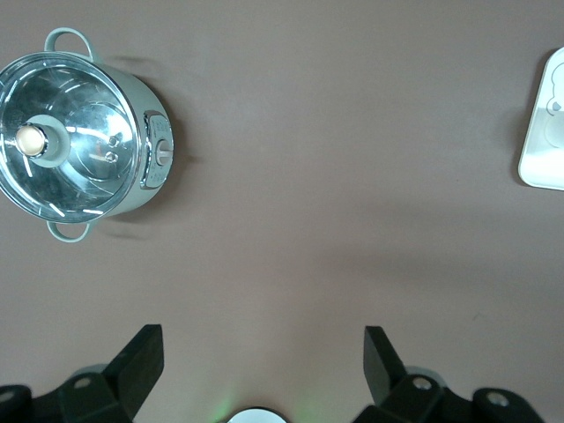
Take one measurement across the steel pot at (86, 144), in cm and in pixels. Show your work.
Physical size ≈ 25.5 cm
Opposite edges: (18, 204), (127, 74)
Size in the image = sqrt((127 - 18)^2 + (204 - 74)^2) = 170 px
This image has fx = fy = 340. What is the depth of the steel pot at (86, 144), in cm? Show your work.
Depth = focal length * physical size / size in the image = 340 * 25.5 / 170 = 51.0 cm
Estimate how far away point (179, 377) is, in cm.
69.9
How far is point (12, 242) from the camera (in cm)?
67.1
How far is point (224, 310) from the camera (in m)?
0.663
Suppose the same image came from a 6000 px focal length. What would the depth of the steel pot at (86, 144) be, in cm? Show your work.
Depth = focal length * physical size / size in the image = 6000 * 25.5 / 170 = 900.0 cm
